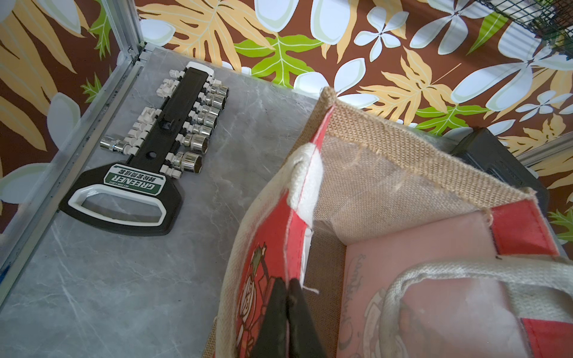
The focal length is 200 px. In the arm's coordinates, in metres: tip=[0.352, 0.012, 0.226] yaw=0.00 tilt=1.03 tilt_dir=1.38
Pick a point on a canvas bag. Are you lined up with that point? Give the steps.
Canvas bag: pixel (391, 185)
Spot straight below the gripper: (237, 298)
Offset right in the image ≈ 0.111 m
Offset up in the image ≈ 0.084 m
Image right, in the arm's axes = (cos(yaw), sin(yaw)) = (cos(0.00), sin(0.00)) = (1.000, 0.000)
Image up, in the arm's axes = (-sin(yaw), cos(yaw)) = (0.000, 1.000)
Move = offset right × image right + offset up × image up = 0.111 × (1.000, 0.000) + 0.084 × (0.000, 1.000) = (0.111, 0.084) m
New position = tip + move = (0.352, 0.012) + (0.111, 0.084) = (0.463, 0.096) m
Length of the move = √(0.111² + 0.084²) = 0.139 m
Lined up (within 0.02 m)? 0.139 ≥ 0.02, so no
